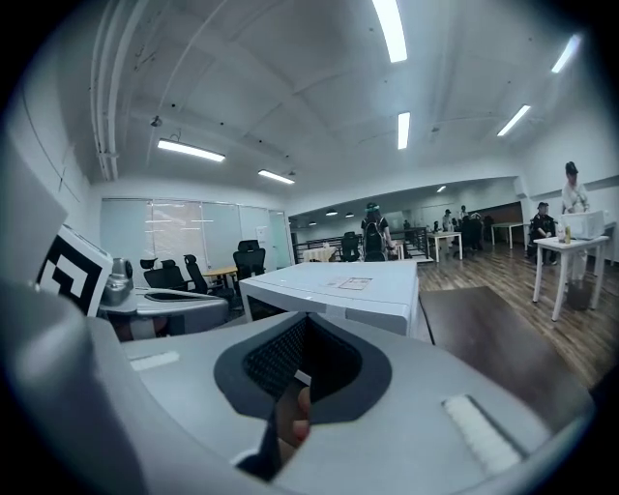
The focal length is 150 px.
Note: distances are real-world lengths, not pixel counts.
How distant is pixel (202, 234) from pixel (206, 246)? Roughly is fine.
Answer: About 0.3 metres.
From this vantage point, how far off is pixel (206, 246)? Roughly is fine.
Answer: 3.0 metres.
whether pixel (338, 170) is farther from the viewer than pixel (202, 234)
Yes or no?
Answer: yes
